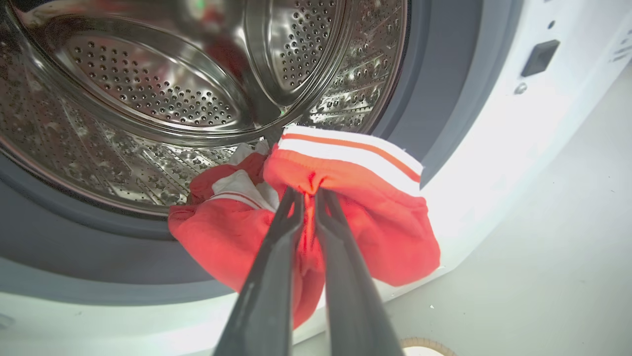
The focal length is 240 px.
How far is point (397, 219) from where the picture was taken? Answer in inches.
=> It's 4.4 inches away.
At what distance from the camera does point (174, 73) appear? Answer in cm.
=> 44.1 centimeters, roughly.
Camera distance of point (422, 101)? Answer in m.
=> 0.196 meters.
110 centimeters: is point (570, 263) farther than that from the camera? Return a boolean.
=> False
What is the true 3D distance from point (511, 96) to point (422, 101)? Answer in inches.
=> Straight line: 2.5 inches.
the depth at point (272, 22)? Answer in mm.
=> Roughly 443 millimeters from the viewpoint.
